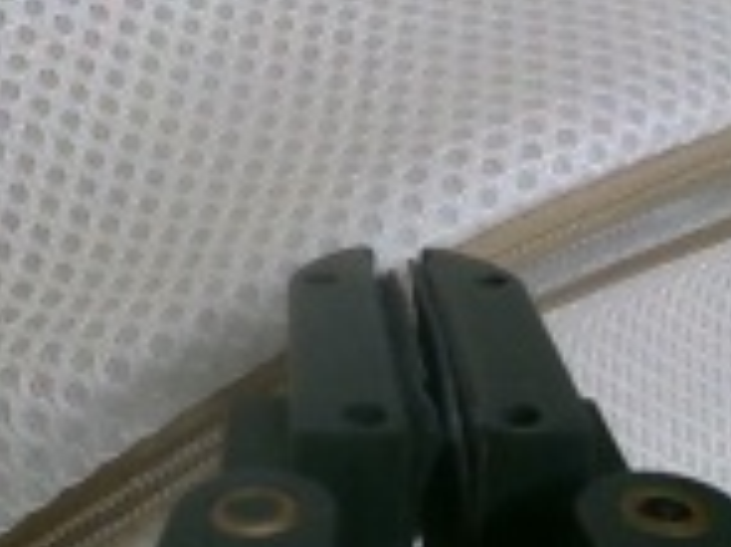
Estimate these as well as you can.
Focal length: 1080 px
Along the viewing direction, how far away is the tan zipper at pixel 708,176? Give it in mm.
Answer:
It's 178 mm away.
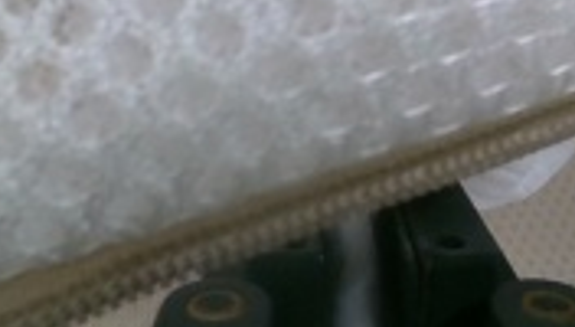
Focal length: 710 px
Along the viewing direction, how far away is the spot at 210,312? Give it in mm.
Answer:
It's 72 mm away.
